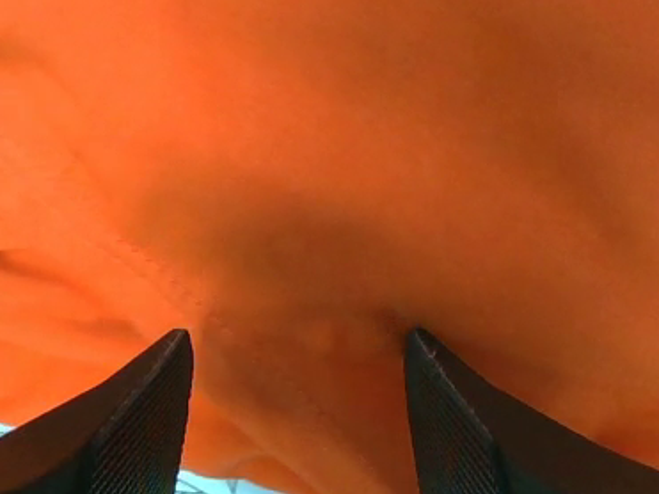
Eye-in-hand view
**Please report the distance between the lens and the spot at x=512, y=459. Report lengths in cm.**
The depth of the spot at x=512, y=459 is 8.1cm.

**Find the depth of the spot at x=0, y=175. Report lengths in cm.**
The spot at x=0, y=175 appears at a camera distance of 16.0cm.

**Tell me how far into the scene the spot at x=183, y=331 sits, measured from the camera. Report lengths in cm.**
The camera is separated from the spot at x=183, y=331 by 14.9cm.

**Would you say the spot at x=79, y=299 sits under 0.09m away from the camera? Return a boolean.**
false

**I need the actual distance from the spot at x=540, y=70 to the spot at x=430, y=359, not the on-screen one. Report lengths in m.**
Between the spot at x=540, y=70 and the spot at x=430, y=359, the distance is 0.055m.

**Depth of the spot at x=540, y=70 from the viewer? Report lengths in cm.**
The spot at x=540, y=70 has a depth from the camera of 12.5cm.

